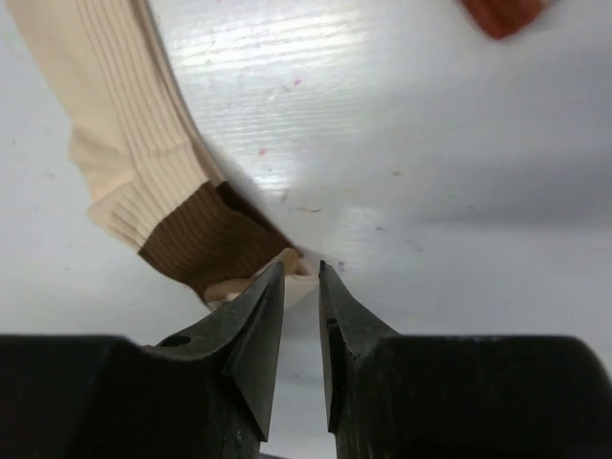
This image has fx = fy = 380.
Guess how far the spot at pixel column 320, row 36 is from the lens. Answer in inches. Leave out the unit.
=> 7
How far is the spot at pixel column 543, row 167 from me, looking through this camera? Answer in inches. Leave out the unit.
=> 7
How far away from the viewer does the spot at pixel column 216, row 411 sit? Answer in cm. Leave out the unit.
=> 6
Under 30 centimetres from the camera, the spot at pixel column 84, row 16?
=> Yes
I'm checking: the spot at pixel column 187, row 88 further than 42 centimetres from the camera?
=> No
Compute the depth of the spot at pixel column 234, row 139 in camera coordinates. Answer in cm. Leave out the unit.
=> 21
